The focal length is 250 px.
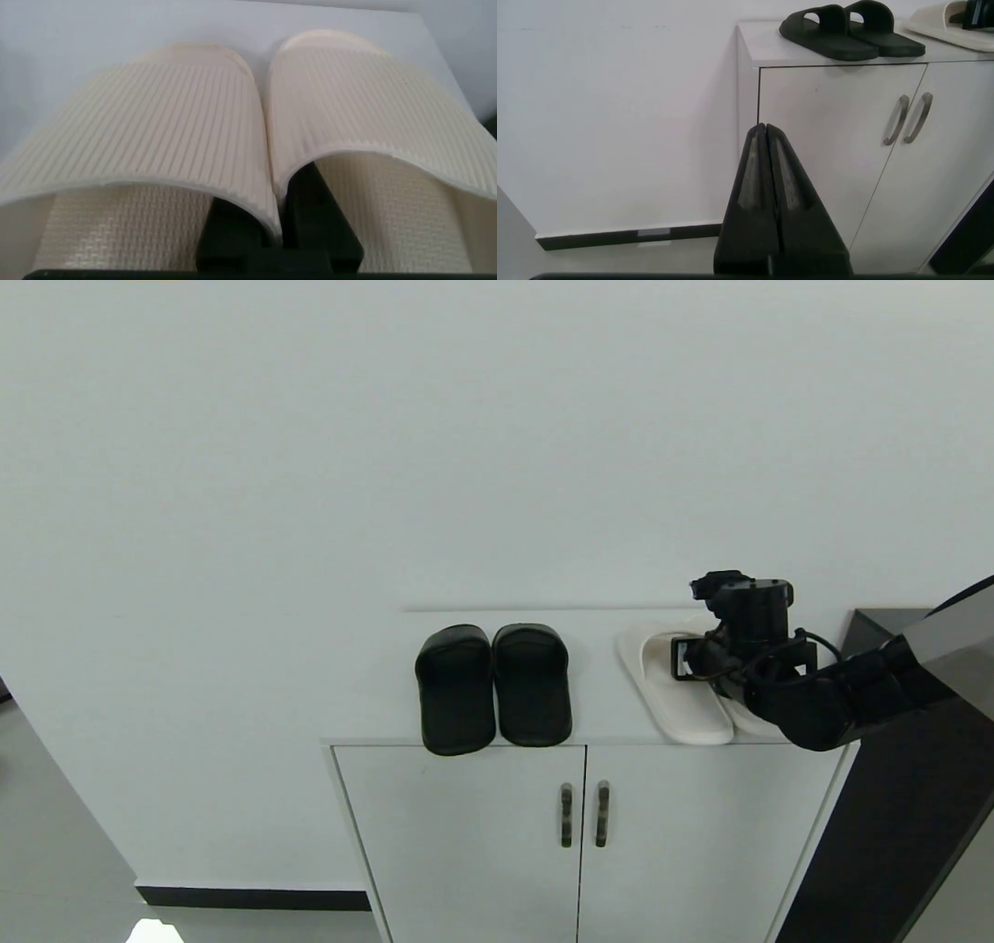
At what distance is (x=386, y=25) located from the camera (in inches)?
8.62

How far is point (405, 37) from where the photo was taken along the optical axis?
8.47 inches
